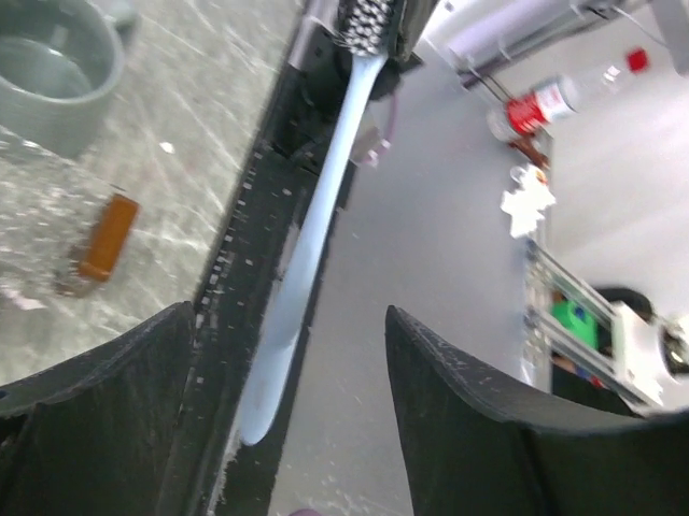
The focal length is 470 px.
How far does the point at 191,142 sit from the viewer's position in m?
0.429

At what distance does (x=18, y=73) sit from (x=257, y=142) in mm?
216

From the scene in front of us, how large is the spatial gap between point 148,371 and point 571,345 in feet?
2.745

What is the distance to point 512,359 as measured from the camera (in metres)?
0.704

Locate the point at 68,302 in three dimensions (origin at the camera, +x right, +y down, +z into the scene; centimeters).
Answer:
(-20.6, 3.3, 33.0)

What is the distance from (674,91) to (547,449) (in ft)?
3.997

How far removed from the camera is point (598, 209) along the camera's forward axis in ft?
4.576

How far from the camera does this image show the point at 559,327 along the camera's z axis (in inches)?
31.32

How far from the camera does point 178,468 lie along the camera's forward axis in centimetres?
35.5

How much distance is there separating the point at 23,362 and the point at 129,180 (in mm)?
165

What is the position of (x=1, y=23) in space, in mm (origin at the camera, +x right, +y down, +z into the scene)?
(-239, -164, 304)

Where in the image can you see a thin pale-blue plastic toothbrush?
[314, 215]

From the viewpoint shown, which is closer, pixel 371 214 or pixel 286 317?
pixel 286 317

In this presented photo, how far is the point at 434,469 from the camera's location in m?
0.097

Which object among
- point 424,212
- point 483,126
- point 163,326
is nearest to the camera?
point 163,326

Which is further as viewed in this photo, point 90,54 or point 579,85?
point 579,85

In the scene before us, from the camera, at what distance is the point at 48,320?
0.319m

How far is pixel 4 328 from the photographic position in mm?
299
